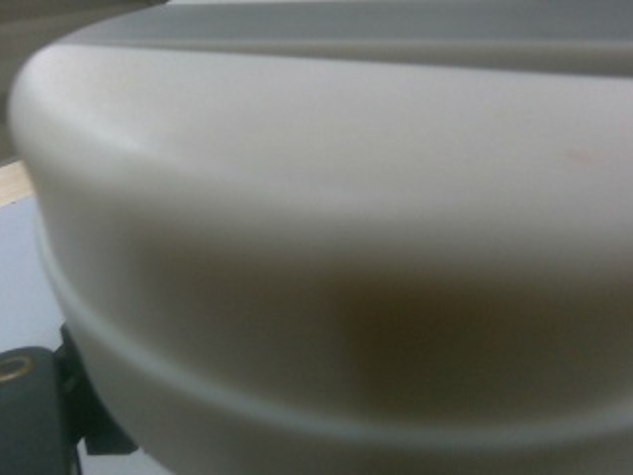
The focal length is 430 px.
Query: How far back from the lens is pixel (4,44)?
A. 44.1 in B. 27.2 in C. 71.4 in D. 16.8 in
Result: A
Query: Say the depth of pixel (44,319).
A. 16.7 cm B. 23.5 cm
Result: A
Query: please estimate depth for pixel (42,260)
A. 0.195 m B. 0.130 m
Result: A
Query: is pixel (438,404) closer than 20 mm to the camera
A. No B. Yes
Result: A
